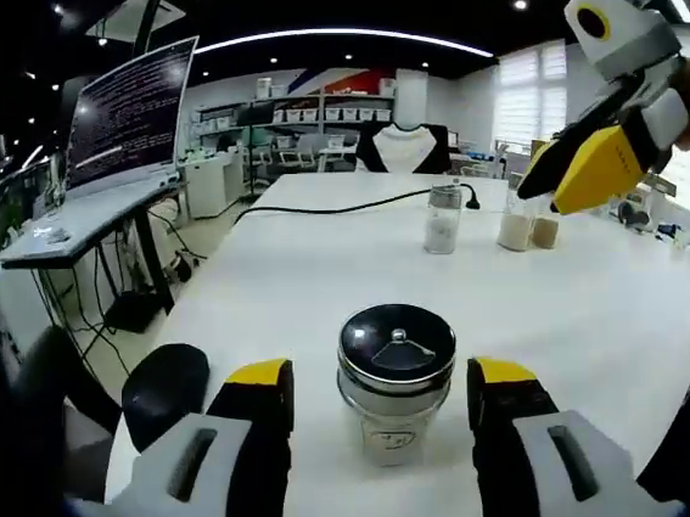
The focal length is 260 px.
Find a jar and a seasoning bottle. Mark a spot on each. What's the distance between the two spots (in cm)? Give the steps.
Jar: at (397, 348), depth ≈ 8.2 cm
Seasoning bottle: at (443, 196), depth ≈ 32.9 cm
Difference across the image ≈ 12.8 cm
Depth difference = 32.9 − 8.2 = 24.7 cm
Straight-line distance = √(difference across the image² + depth difference²) = √(12.8² + 24.7²) = 27.8 cm
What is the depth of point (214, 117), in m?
3.99
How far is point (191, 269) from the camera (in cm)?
160.5
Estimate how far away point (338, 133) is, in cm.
460.5
